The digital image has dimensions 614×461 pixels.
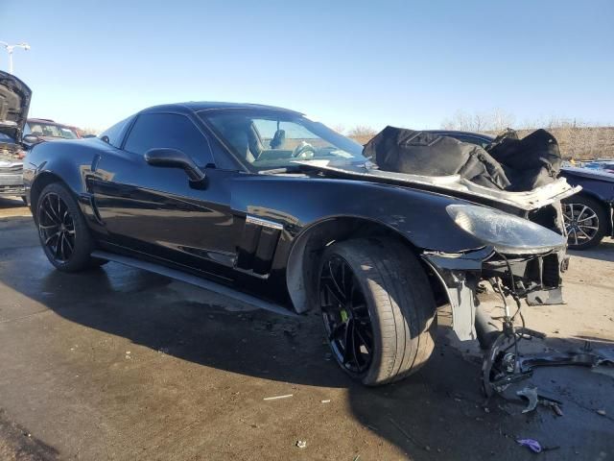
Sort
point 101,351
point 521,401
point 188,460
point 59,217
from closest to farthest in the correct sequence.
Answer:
1. point 188,460
2. point 521,401
3. point 101,351
4. point 59,217

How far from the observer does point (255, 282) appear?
2.68 m

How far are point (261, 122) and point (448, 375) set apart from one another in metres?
2.05

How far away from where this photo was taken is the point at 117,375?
2.46m

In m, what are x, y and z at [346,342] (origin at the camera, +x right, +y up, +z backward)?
(0.20, -0.57, -2.39)

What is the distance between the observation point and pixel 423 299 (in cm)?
212

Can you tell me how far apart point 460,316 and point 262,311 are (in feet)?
5.77

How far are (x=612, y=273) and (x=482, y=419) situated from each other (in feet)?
11.7

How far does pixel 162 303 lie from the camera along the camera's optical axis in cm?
353

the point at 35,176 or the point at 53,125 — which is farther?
the point at 53,125

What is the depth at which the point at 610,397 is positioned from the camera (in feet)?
7.51

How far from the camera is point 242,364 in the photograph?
8.50 feet

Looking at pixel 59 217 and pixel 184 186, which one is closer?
pixel 184 186

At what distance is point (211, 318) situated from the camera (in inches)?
128

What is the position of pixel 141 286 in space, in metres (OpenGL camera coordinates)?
(-1.41, -0.48, -3.96)

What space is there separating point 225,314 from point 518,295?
1.98 metres

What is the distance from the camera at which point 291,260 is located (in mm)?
2484

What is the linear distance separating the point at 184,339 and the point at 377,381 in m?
1.31

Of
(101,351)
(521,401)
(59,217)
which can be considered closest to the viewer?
(521,401)

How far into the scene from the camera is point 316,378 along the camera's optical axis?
8.04ft

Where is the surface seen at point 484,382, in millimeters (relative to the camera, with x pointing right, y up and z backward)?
(825, -705, -2154)

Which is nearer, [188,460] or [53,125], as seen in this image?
[188,460]

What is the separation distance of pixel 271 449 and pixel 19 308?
247 centimetres
